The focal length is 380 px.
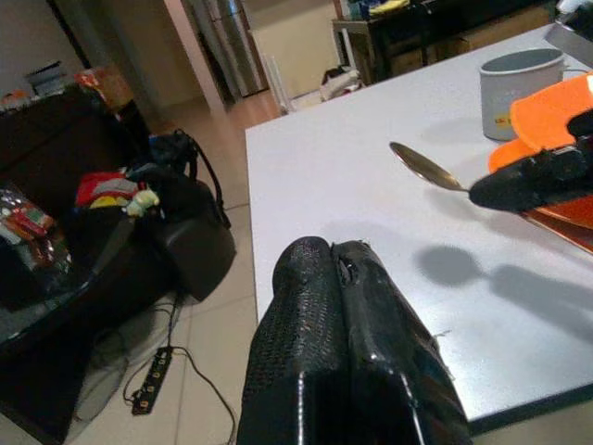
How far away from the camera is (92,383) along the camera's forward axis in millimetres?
1183

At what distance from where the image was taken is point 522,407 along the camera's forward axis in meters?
0.20

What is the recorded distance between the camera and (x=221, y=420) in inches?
37.22

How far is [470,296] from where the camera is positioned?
0.888 ft

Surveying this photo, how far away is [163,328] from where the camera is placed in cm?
128.9

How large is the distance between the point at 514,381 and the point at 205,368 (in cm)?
103.6

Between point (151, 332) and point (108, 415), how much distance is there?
288 mm

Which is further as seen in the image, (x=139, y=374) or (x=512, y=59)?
(x=139, y=374)

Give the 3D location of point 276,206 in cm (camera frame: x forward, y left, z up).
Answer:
(46.6, 3.0, 1.7)

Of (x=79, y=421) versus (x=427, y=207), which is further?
(x=79, y=421)

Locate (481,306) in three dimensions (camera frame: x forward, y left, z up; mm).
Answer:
(260, -124, -60)

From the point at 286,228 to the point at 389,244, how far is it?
12.3 cm

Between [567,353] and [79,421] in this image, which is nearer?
[567,353]

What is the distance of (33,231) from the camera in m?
1.32

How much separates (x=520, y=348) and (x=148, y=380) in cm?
113.4

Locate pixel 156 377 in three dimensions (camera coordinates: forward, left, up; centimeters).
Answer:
(112.0, 43.3, -47.0)

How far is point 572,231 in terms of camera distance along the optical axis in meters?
0.27

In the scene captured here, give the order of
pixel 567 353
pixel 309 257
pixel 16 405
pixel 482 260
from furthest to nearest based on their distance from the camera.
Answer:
pixel 16 405 > pixel 482 260 > pixel 567 353 > pixel 309 257

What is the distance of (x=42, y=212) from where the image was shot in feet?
4.48

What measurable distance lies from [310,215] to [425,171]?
7.65 inches

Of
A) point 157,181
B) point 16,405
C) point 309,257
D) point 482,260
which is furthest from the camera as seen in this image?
point 157,181

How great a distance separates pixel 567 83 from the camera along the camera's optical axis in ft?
1.09

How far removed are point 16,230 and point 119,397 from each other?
697mm
